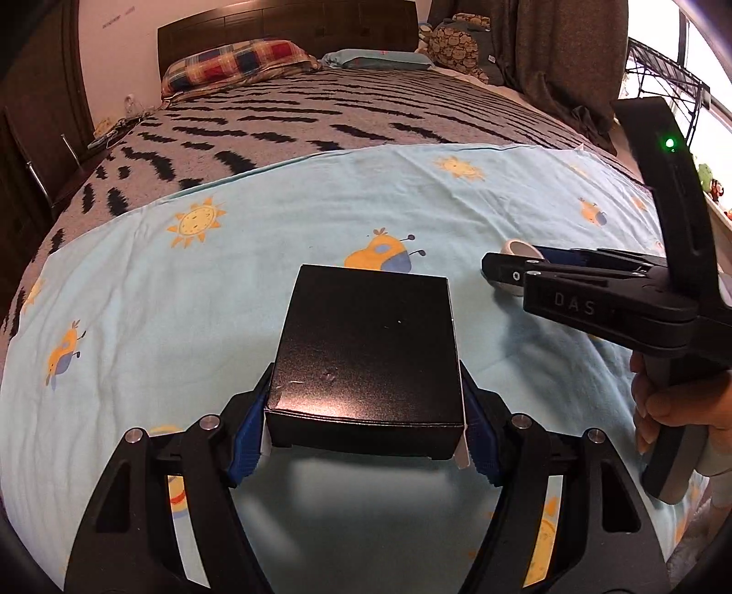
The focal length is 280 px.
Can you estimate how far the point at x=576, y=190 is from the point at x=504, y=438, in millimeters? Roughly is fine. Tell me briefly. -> The point at x=576, y=190 lies at a distance from the point at x=504, y=438 of about 379 mm.
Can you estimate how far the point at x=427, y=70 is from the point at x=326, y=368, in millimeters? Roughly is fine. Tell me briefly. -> The point at x=427, y=70 lies at a distance from the point at x=326, y=368 of about 1557 mm.
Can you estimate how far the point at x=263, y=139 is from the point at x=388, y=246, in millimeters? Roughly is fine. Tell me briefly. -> The point at x=263, y=139 lies at a distance from the point at x=388, y=246 of about 304 mm.
